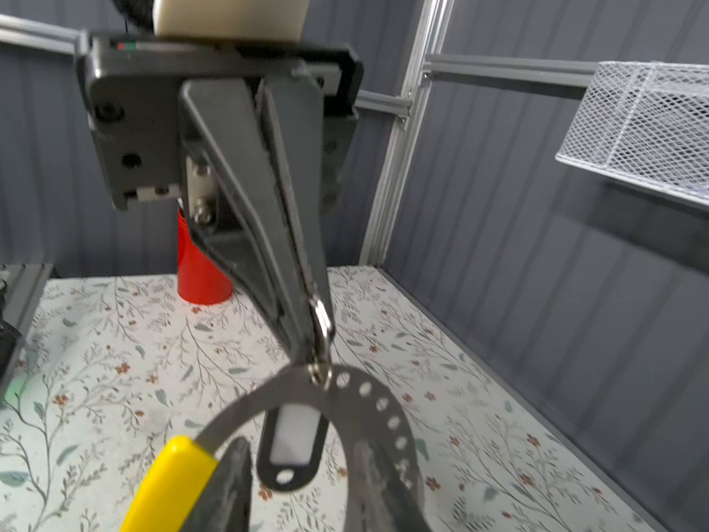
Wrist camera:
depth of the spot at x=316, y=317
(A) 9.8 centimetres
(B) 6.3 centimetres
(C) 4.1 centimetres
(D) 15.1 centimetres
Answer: A
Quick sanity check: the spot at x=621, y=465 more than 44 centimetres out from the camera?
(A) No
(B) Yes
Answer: B
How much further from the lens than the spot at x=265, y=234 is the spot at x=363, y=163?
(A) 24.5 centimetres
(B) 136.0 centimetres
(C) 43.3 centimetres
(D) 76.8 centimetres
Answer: D
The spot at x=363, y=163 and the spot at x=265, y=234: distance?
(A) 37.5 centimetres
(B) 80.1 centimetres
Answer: B
